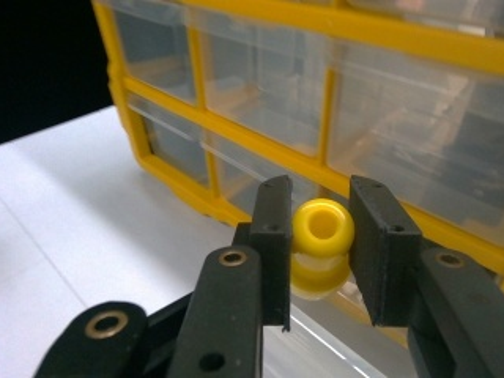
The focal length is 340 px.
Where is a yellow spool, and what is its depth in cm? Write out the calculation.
Position in the image: (323, 226)
Edges: (320, 299), (325, 198)
Size in the image = √((325 - 320)² + (299 - 198)²) = 101 px
Physical size ≈ 3.0 cm
Depth = focal length × physical size / size in the image = 340 × 3.0 / 101 = 10.1 cm
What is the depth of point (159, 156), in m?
0.40
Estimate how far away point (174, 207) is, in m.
0.37
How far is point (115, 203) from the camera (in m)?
0.37
